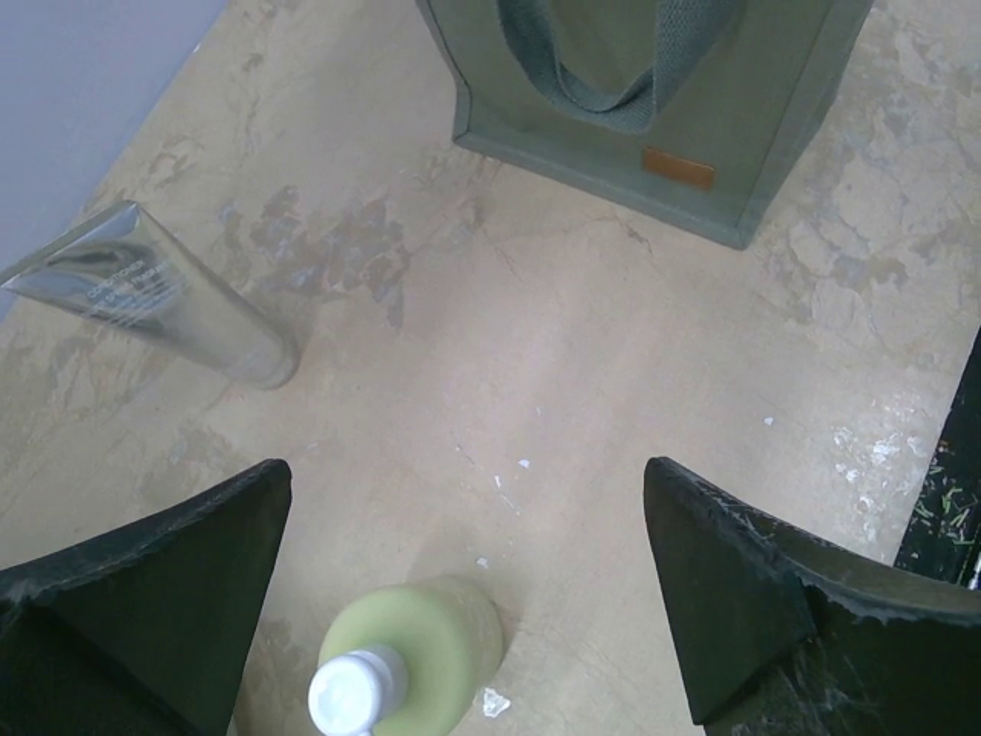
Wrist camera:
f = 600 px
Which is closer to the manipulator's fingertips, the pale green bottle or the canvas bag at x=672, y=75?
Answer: The pale green bottle.
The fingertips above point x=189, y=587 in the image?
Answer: Yes.
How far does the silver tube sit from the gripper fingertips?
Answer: Around 25.5 cm.
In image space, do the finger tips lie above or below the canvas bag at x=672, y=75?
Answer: Below.
